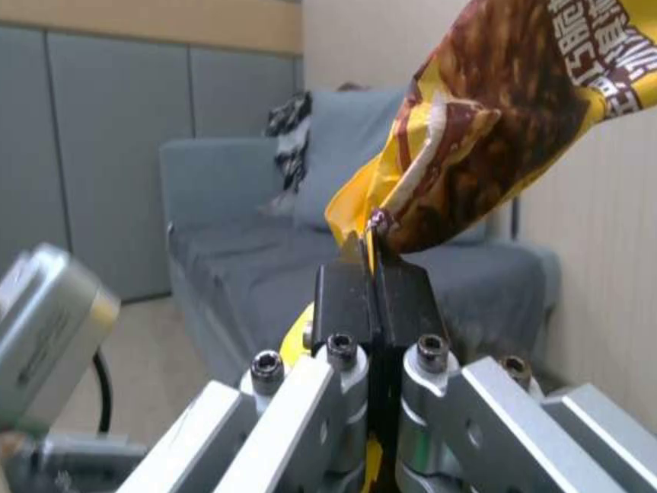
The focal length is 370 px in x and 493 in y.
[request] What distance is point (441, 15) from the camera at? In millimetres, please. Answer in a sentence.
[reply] I'd say 1098 mm.
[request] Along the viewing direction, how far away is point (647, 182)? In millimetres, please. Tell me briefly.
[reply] Roughly 744 mm from the viewpoint.
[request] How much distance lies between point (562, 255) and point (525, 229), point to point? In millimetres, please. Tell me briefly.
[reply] About 100 mm.
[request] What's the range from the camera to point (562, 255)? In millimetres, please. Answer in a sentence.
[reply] I'd estimate 890 mm.
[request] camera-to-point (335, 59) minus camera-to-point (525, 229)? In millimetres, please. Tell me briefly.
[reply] About 576 mm.
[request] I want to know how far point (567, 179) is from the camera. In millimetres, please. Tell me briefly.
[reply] 863 mm from the camera.
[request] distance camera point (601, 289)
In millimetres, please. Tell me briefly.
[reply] About 832 mm from the camera.
